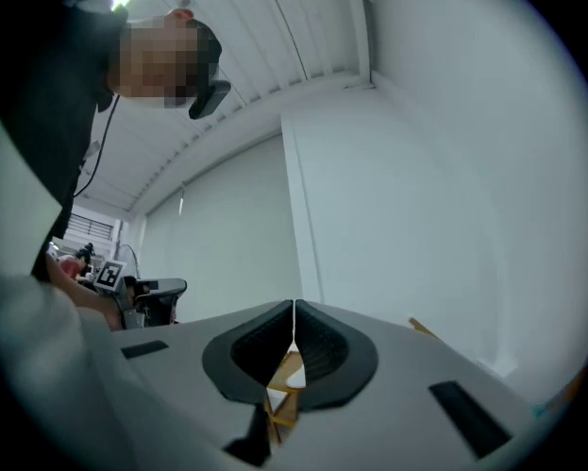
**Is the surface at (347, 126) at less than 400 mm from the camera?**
no

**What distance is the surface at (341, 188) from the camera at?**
~804 mm

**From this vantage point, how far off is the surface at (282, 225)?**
~1096 mm

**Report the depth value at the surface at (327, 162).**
~878 mm

